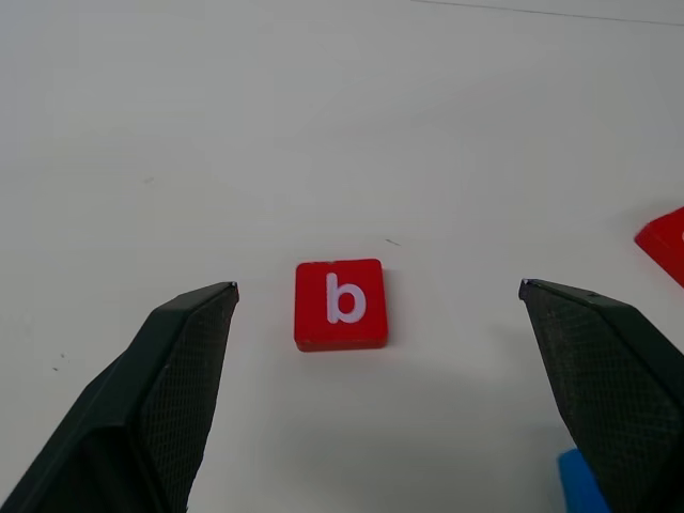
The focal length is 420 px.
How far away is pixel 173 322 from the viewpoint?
7.3 centimetres

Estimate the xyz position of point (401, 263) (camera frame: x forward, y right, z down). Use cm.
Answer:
(16.7, 2.6, 0.3)

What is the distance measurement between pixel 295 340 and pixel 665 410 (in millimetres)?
100

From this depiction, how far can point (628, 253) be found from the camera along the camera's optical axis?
166mm

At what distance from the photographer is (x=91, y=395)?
6.0 cm

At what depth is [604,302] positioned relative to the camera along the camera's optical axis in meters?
0.078

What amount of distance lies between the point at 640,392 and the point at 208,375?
0.241 ft

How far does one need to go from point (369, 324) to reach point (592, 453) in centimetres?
7.7

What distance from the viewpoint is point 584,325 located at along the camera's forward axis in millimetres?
78

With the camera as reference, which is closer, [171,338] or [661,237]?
[171,338]

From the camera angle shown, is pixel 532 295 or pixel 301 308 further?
pixel 301 308

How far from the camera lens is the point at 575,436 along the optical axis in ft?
0.263

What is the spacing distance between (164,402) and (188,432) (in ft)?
0.037

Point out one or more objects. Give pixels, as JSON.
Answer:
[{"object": "blue block", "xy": [583, 481]}]

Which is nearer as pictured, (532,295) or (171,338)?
(171,338)

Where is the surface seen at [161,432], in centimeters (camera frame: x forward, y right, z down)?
(6.2, -2.6, 2.6)

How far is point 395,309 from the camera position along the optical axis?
156mm

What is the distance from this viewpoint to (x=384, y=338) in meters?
0.140
